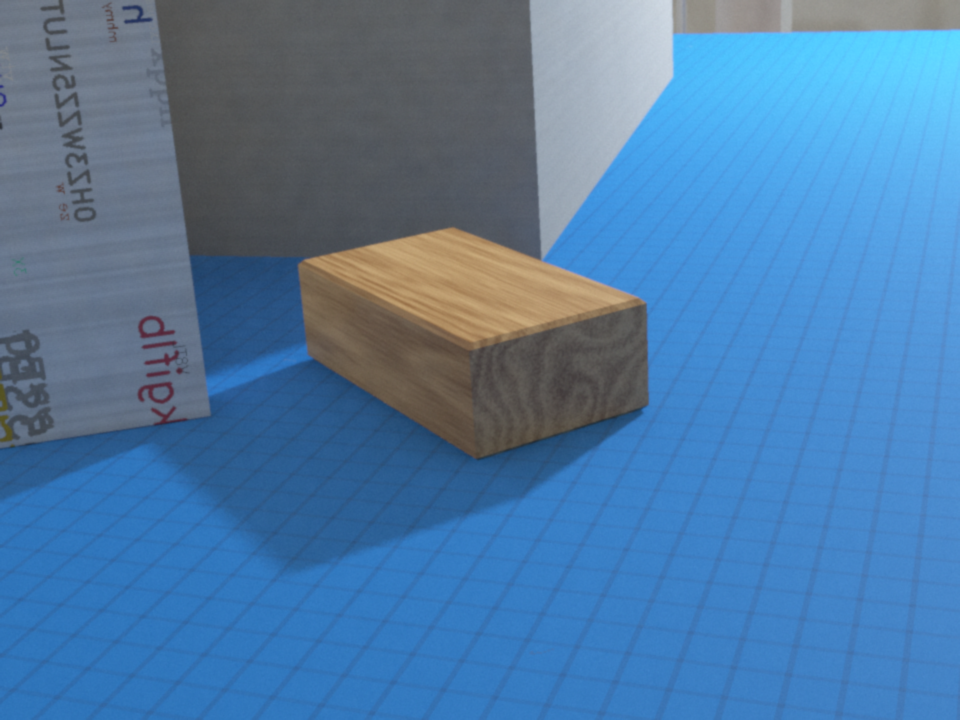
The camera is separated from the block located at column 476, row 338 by 359 millimetres.
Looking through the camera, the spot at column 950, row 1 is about 3692 millimetres away.
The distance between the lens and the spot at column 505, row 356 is 362 millimetres.
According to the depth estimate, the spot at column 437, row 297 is 393 millimetres from the camera.
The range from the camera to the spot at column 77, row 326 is 387 millimetres.
